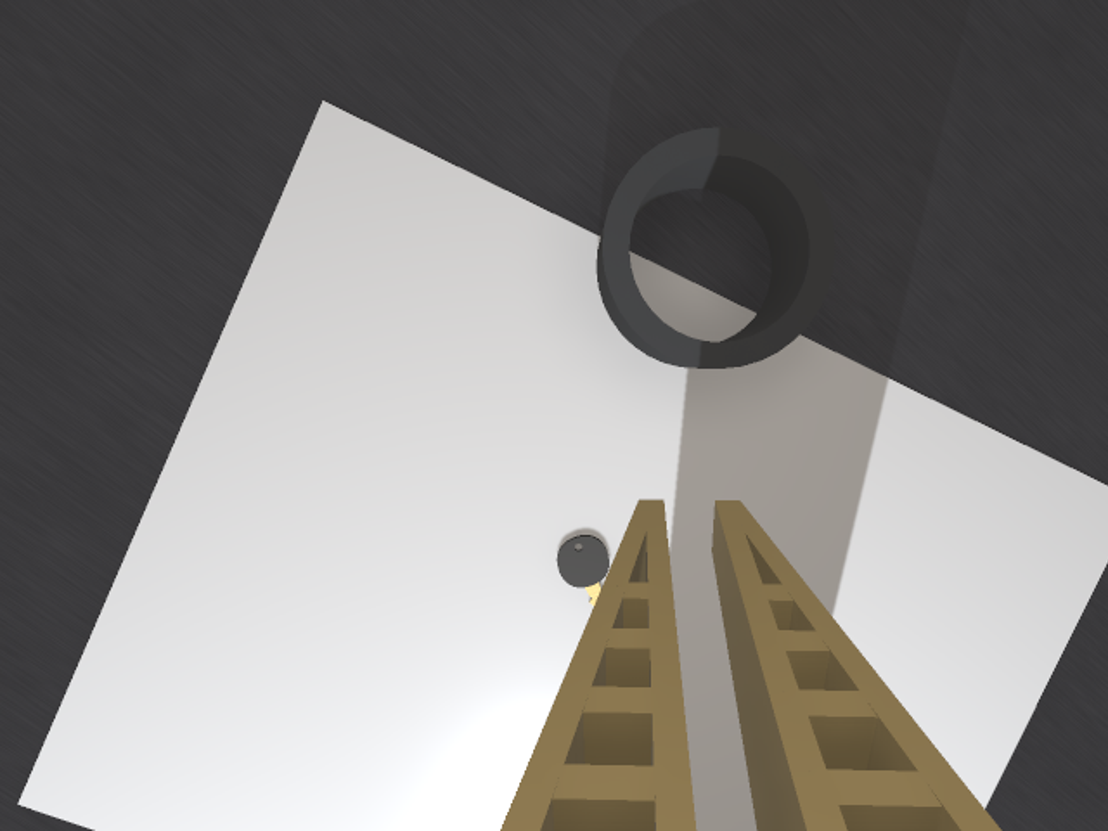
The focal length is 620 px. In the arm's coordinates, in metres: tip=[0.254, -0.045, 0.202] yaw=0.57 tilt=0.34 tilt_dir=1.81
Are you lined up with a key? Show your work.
Key: pixel (584, 563)
Going straight down, the gripper lands at: (611, 425)
Error right in the picture ≈ -0.014 m
Error up in the picture ≈ -0.068 m
Picture right, in the arm's axes = (cos(yaw), sin(yaw)) = (cos(0.57), sin(0.57)) = (0.842, 0.540)
Picture up, in the arm's axes = (-sin(yaw), cos(yaw)) = (-0.540, 0.842)
Move = error right · picture right + error up · picture up = -0.014 · (0.842, 0.540) + (-0.068) · (-0.540, 0.842) = (0.025, -0.065) m
Target = tip + move = (0.254, -0.045) + (0.025, -0.065) = (0.279, -0.110) m
Distance to move = √(0.025² + (-0.065)²) = 0.070 m
Lined up (within 0.02 m)? 0.070 ≥ 0.02, so no
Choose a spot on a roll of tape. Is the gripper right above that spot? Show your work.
Roll of tape: pixel (774, 210)
Going straight down, the gripper lands at: (611, 425)
Error right in the picture ≈ 0.071 m
Error up in the picture ≈ 0.100 m
Picture right, in the arm's axes = (cos(yaw), sin(yaw)) = (cos(0.57), sin(0.57)) = (0.842, 0.540)
Picture up, in the arm's axes = (-sin(yaw), cos(yaw)) = (-0.540, 0.842)
Move = error right · picture right + error up · picture up = 0.071 · (0.842, 0.540) + 0.100 · (-0.540, 0.842) = (0.006, 0.123) m
Target = tip + move = (0.254, -0.045) + (0.006, 0.123) = (0.260, 0.078) m
Distance to move = √(0.006² + 0.123²) = 0.123 m
Lined up (within 0.02 m)? 0.123 ≥ 0.02, so no
